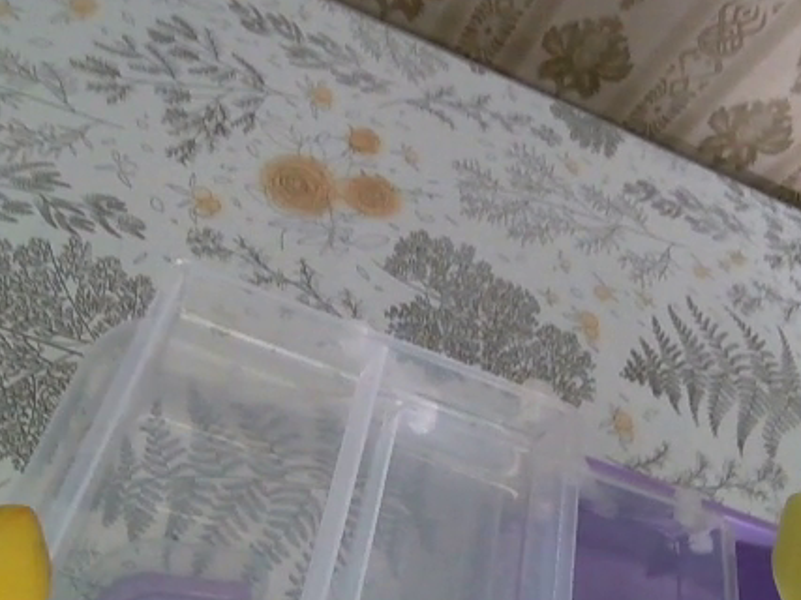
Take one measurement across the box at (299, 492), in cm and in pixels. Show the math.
Physical size ≈ 22.8 cm
Opposite edges: (17, 492), (648, 492)
Size in pixels = 648 - 17 = 631 px
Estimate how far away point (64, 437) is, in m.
0.282
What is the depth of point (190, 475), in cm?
29.3
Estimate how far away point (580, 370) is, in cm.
39.6
